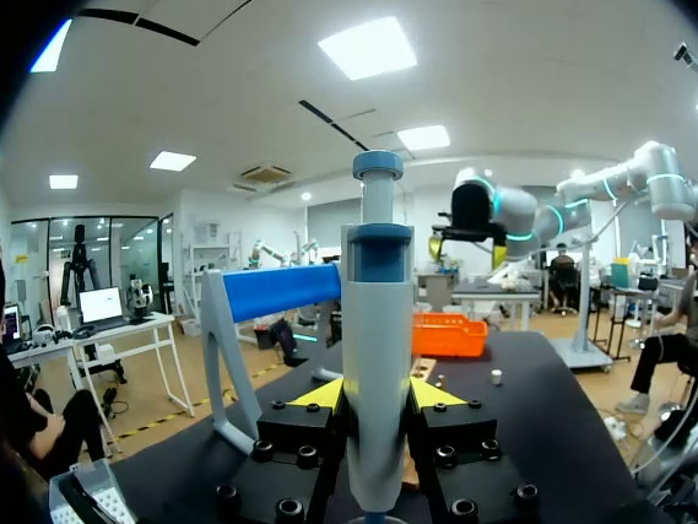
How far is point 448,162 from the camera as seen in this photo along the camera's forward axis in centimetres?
376.9

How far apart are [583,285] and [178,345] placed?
4.982m

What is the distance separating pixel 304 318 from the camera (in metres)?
3.096

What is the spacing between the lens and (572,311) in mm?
3288

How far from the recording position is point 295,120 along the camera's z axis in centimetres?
259.8

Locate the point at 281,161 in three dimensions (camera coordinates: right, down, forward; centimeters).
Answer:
(-106.6, -156.8, 375.9)

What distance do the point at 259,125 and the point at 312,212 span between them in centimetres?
415.5

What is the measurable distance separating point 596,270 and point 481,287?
12.325 feet

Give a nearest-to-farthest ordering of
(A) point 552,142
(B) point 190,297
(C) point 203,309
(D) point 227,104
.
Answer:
(C) point 203,309 < (D) point 227,104 < (A) point 552,142 < (B) point 190,297

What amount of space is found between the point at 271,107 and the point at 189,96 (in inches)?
34.57

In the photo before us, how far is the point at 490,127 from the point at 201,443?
3630mm

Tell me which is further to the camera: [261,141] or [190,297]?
[190,297]

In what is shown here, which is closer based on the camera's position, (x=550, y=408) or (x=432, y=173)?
(x=550, y=408)

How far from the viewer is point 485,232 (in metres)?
0.408

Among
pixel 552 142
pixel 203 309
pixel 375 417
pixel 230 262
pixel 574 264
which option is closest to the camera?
pixel 375 417

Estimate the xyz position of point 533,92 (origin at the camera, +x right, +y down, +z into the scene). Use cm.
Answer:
(171.8, -173.6, 166.8)

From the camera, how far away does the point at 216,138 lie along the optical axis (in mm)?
2642

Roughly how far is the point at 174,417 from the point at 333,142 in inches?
138.54

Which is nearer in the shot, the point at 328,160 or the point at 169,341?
the point at 169,341

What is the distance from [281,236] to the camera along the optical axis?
20.462 feet

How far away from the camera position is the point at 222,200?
4.784 m

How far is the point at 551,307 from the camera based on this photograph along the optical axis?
12.322 ft

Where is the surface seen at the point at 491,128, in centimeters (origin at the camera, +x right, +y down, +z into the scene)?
(172.3, -173.7, 261.3)
